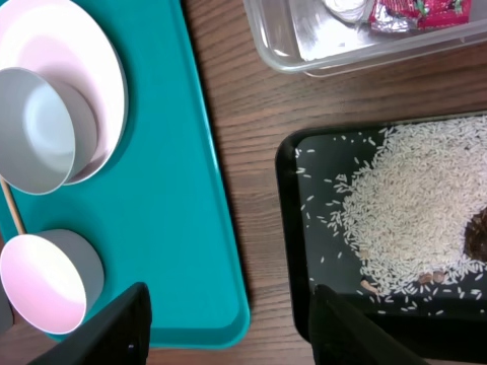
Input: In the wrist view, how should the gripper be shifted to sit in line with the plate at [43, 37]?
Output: Correction is 19.0 cm to the left and 6.7 cm up.
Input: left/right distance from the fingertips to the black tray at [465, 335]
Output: 19.4 cm to the right to line up with the black tray at [465, 335].
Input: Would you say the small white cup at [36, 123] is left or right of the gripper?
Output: Hmm, left.
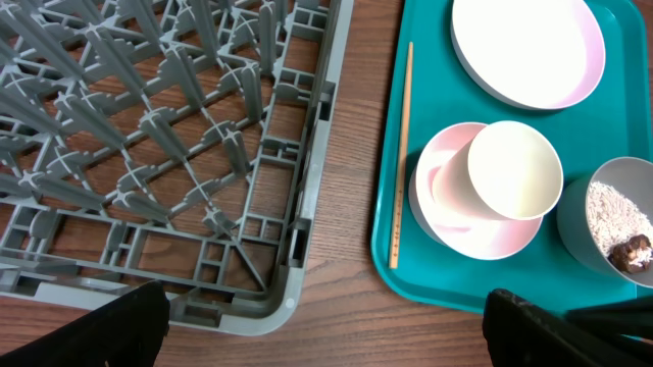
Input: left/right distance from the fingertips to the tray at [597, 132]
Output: 30.8 cm to the right to line up with the tray at [597, 132].
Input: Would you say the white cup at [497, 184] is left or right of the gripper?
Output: Hmm, right.
